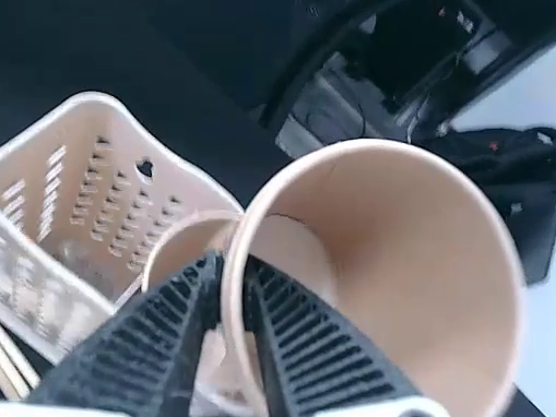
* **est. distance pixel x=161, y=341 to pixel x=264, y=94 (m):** 0.63
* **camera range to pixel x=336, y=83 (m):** 1.37
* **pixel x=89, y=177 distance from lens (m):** 0.29
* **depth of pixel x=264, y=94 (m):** 0.70
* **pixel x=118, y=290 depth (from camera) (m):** 0.34
